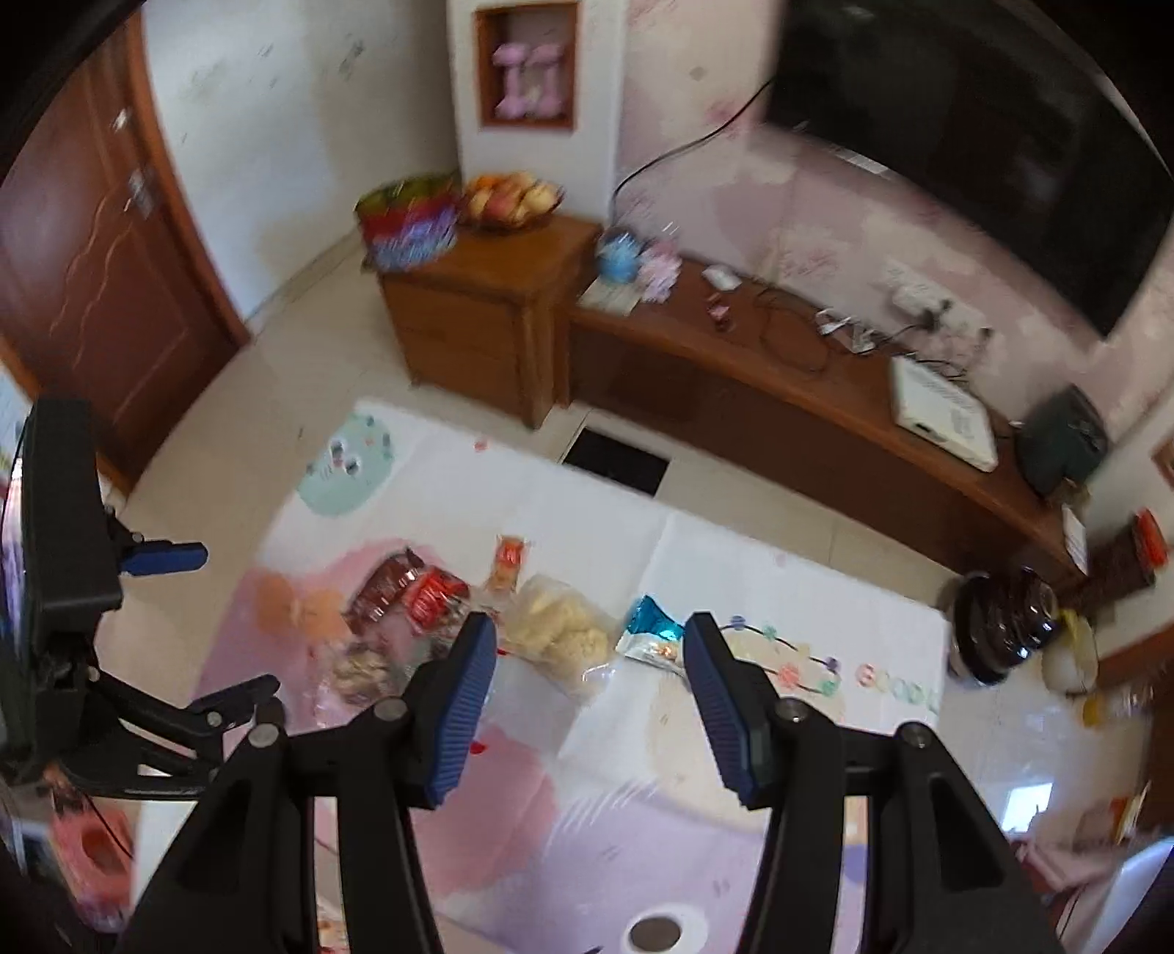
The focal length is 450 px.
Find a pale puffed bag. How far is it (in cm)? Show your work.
Pixel: (557, 624)
Edge pixels: (513, 600), (611, 669)
Size in pixels = √((611 − 513)² + (669 − 600)²) = 120 px
True size ≈ 8.5 cm
Distance = focal length × true size ÷ size in pixels = 450 × 8.5 ÷ 120 = 31.9 cm
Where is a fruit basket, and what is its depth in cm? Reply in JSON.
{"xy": [509, 197], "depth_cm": 85.9}
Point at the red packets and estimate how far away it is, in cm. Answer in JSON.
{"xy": [433, 597], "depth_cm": 30.5}
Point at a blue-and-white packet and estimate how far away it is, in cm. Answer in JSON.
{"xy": [653, 624], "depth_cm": 31.0}
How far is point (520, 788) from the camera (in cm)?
27.5
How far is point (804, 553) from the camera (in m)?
1.09
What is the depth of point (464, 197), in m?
0.91
